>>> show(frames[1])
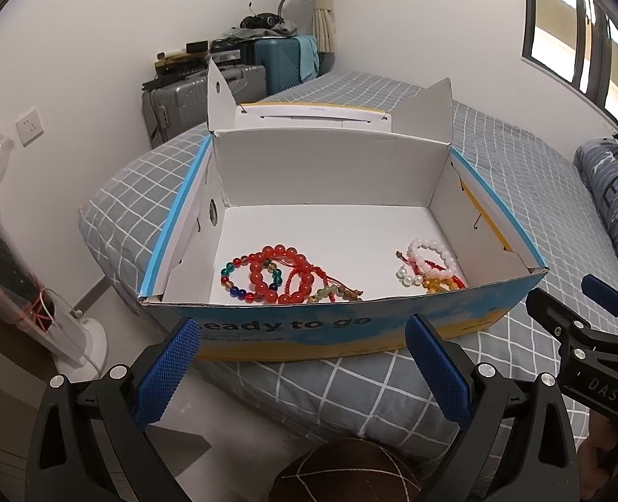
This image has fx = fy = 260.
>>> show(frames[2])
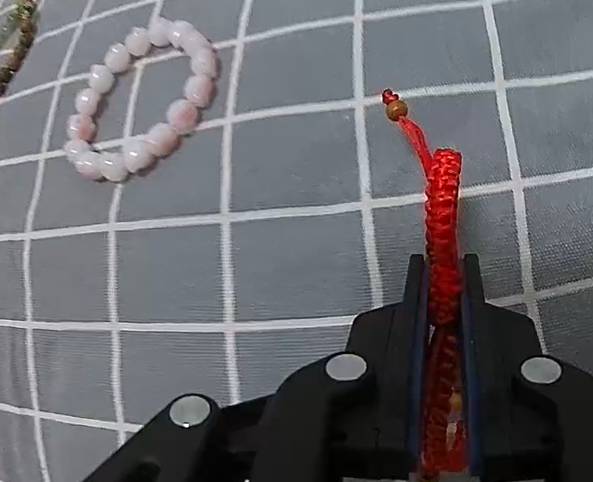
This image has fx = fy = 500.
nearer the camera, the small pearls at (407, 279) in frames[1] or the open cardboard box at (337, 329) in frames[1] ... open cardboard box
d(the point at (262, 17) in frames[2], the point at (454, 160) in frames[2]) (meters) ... 0.116
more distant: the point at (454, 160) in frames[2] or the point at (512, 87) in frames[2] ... point at (512, 87) in frames[2]
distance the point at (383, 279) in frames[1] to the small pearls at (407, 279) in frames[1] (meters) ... 0.029
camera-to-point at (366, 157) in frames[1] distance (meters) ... 0.322
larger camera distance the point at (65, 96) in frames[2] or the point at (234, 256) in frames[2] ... point at (65, 96) in frames[2]
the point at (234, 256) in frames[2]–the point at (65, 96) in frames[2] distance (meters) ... 0.124
